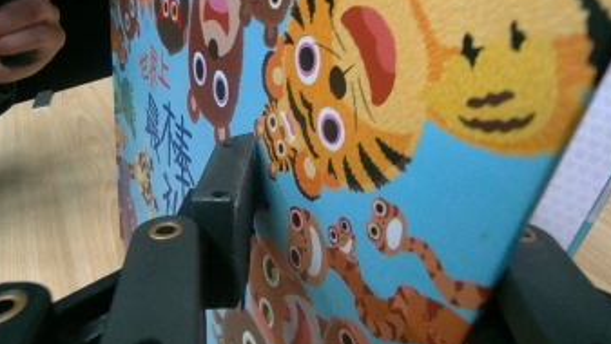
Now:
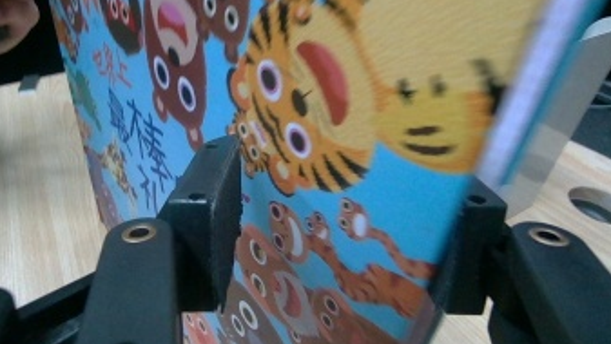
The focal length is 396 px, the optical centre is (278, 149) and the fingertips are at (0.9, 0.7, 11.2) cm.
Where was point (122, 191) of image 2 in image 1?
[145, 203]
